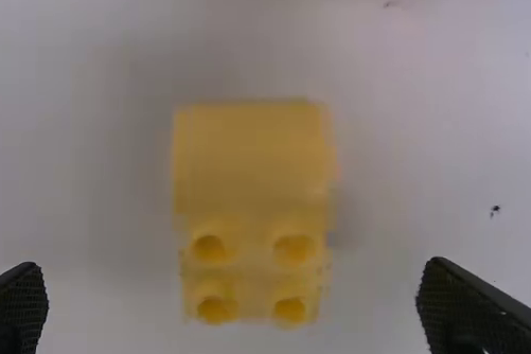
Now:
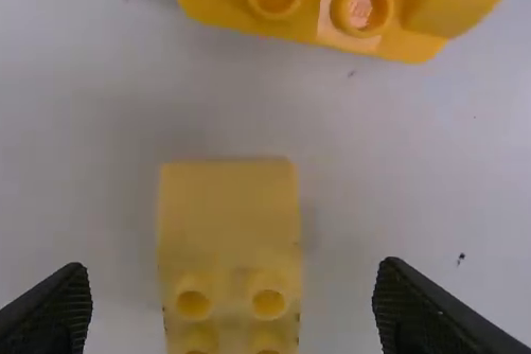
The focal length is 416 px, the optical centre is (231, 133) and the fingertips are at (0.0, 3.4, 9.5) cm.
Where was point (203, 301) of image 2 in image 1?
[221, 247]
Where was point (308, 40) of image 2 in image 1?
out of view
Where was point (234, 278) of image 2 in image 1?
[254, 225]
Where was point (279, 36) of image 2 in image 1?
out of view
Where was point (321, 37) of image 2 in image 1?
out of view
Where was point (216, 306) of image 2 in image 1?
[235, 253]
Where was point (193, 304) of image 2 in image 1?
[211, 250]
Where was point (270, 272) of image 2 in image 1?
[293, 220]
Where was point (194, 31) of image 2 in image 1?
out of view
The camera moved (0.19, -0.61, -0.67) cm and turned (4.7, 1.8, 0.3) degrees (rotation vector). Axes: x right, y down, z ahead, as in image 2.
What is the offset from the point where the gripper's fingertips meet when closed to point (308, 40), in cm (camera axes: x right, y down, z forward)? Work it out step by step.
Match in image 1: out of view, so can't triangulate
Depth ≈ 7.8 cm
Right of the camera = (x - centre x) * depth / focal length = (308 - 231) * 7.8 / 416 = 1.4 cm
Down from the camera = (y - centre y) * depth / focal length = (40 - 133) * 7.8 / 416 = -1.7 cm
Offset = (right, down, depth) - fingertips = (1.4, -1.7, 7.8) - (0.0, 3.4, 9.5) = (1.4, -5.1, -1.7) cm
Between the fingers? no
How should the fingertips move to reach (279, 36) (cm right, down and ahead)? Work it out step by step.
Match in image 1: out of view, so can't triangulate
Depth ≈ 7.8 cm
Right of the camera = (x - centre x) * depth / focal length = (279 - 231) * 7.8 / 416 = 0.9 cm
Down from the camera = (y - centre y) * depth / focal length = (36 - 133) * 7.8 / 416 = -1.8 cm
Offset = (right, down, depth) - fingertips = (0.9, -1.8, 7.8) - (0.0, 3.4, 9.5) = (0.9, -5.2, -1.7) cm
Between the fingers? no
